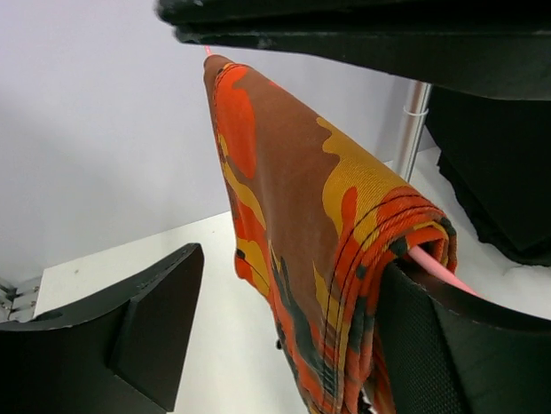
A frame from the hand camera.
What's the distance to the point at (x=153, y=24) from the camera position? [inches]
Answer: Roughly 15.6 inches.
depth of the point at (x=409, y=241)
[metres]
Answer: Roughly 0.103 metres.
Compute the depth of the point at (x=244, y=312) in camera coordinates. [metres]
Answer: Roughly 0.502 metres.
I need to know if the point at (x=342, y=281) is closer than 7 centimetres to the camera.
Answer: No.
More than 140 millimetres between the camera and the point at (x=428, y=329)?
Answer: No.
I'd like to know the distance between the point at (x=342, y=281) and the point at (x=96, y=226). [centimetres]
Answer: Roughly 56.8 centimetres.
